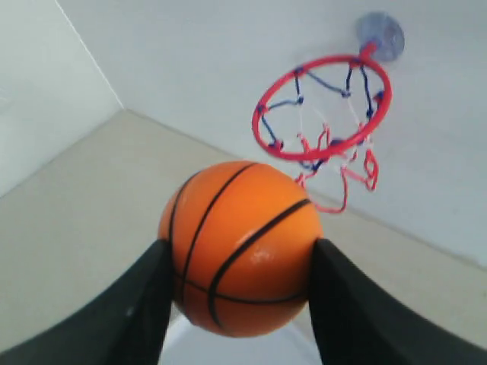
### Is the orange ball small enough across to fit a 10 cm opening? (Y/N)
Y

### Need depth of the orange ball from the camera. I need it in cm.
10.5 cm

